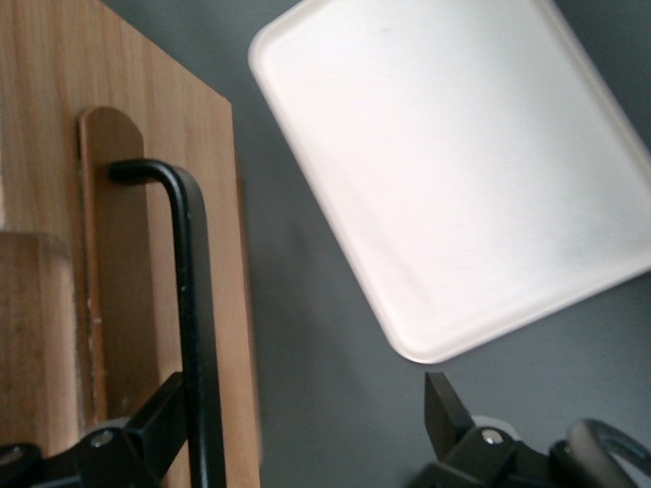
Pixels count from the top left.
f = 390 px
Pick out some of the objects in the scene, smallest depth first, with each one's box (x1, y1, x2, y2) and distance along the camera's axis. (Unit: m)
- wooden cabinet door: [0, 0, 259, 487], 0.145 m
- white plastic tray: [250, 0, 651, 363], 0.372 m

